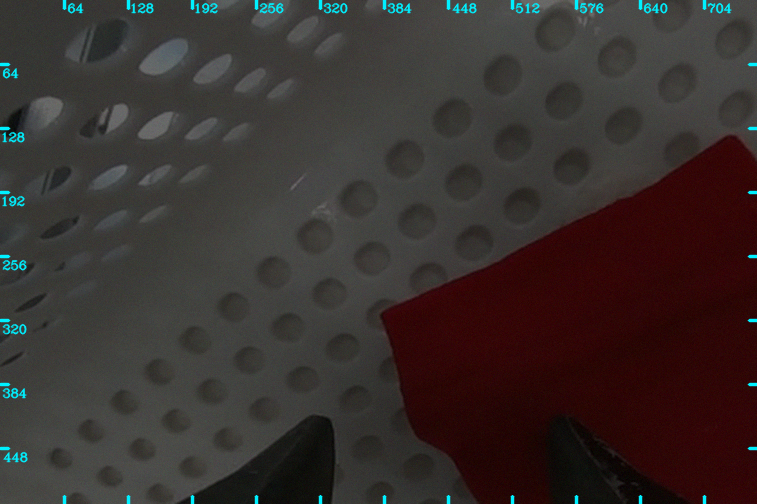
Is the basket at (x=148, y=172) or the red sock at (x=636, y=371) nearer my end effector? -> Checking the basket at (x=148, y=172) against the red sock at (x=636, y=371), the one nearer my gripper is the red sock.
